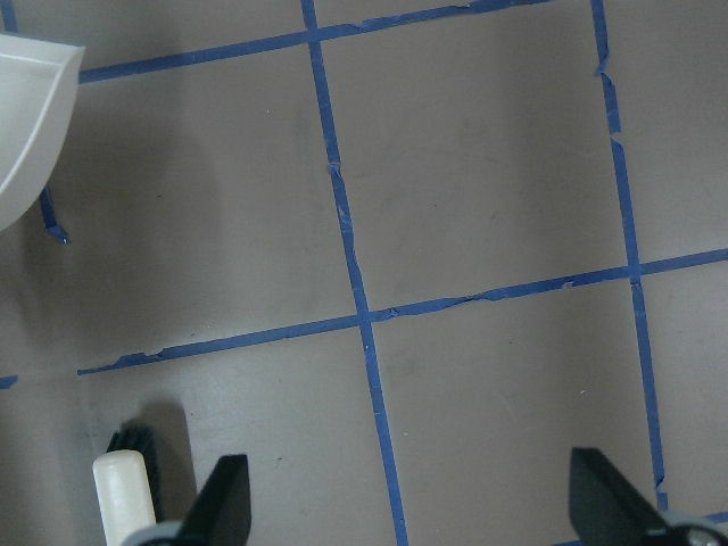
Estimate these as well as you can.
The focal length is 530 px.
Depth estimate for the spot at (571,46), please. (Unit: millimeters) About 440 mm.
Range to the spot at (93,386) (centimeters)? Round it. Its depth is about 46 cm.
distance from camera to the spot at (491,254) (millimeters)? Roughly 453 mm from the viewpoint.
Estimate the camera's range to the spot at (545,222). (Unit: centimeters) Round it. It's about 45 cm away.
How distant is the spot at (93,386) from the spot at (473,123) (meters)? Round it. ~0.39 m
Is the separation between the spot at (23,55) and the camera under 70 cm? yes
